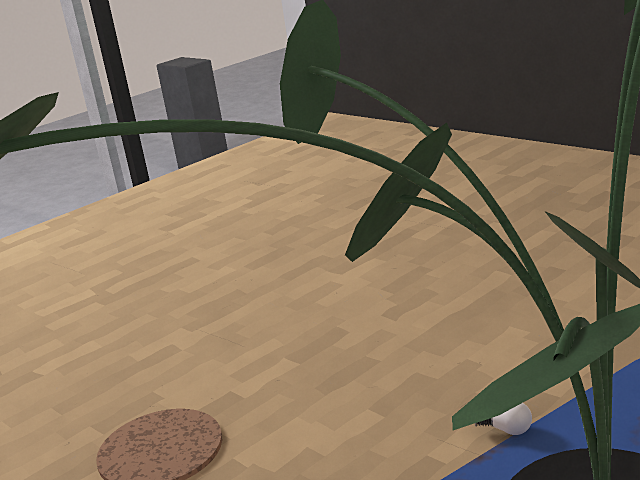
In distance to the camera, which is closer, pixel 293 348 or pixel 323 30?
pixel 323 30

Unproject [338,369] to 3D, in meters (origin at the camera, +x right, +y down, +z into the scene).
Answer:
(0.014, 0.100, 0.699)

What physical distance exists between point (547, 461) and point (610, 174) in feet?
2.05

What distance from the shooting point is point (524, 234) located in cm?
88.0

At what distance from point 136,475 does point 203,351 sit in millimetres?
167

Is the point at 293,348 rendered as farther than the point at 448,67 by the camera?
No

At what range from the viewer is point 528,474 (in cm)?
42.6

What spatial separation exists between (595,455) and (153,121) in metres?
0.23

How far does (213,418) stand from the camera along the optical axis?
2.146 ft

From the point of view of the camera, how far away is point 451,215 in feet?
1.24

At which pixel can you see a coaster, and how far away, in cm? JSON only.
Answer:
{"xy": [160, 446], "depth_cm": 63.1}

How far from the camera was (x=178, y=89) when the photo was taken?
3577mm

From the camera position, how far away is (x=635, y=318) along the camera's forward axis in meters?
0.28

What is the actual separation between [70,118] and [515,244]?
4.95m

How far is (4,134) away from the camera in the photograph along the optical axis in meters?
0.26

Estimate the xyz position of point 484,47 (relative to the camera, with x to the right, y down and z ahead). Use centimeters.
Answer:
(20.7, -24.3, 113.8)

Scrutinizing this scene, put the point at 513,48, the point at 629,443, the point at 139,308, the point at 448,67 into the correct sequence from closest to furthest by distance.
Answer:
the point at 629,443 → the point at 139,308 → the point at 513,48 → the point at 448,67

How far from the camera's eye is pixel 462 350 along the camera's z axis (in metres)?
0.70
